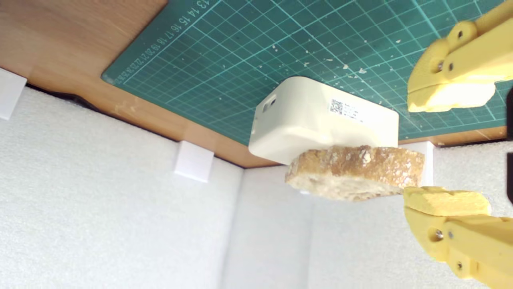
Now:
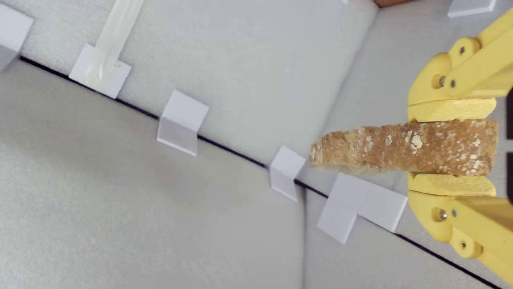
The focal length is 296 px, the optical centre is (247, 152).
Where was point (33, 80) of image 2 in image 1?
out of view
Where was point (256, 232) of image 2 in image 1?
out of view
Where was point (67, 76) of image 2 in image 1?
out of view
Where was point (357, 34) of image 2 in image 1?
[233, 201]
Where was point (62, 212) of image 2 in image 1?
out of view
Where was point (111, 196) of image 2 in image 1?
out of view
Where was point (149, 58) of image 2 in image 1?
out of view
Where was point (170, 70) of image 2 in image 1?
out of view
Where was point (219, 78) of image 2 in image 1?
out of view
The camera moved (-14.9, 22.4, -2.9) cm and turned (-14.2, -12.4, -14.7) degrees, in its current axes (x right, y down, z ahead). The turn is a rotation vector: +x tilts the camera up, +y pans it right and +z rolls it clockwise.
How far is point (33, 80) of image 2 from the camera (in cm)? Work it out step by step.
Same point in image 1: out of view, so can't triangulate
Estimated depth ≈ 42.0 cm
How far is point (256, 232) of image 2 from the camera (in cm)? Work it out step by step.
Same point in image 1: out of view, so can't triangulate
Estimated depth ≈ 51.6 cm
